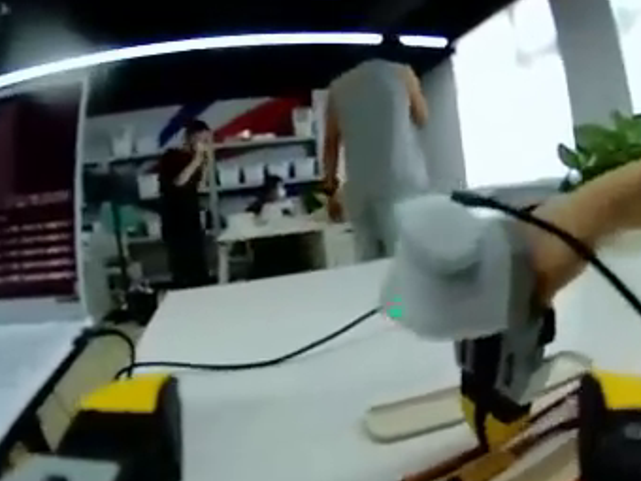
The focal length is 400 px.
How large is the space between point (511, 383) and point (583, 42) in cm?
316.4

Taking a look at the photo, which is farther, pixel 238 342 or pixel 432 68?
pixel 432 68

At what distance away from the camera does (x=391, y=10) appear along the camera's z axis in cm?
333.6

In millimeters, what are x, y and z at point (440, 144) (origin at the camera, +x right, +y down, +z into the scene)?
(1439, -1164, 4538)

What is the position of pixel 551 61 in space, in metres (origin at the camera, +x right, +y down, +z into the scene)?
(1.930, -1.518, 2.690)

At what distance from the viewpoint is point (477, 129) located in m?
3.821

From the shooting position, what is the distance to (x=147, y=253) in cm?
438.9

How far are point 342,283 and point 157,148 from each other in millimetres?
4515

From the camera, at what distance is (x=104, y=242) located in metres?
3.587

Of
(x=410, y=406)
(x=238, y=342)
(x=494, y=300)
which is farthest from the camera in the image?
(x=238, y=342)

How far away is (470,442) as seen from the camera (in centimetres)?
27.3

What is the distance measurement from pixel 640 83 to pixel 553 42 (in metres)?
0.984

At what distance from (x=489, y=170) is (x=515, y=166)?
0.390 m

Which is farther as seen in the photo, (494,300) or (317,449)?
(317,449)

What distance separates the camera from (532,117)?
3050 millimetres

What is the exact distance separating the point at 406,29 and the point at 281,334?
4084mm

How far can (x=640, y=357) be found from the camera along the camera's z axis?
30.6 cm

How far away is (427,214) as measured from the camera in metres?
0.177

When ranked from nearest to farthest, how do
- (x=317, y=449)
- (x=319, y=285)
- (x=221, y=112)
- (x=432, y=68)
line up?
(x=317, y=449) → (x=319, y=285) → (x=432, y=68) → (x=221, y=112)

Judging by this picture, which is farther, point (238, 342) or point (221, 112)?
point (221, 112)

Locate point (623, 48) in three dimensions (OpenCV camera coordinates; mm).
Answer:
(2092, -1340, 1926)

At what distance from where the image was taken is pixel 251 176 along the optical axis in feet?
16.031

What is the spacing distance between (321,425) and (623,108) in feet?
9.597
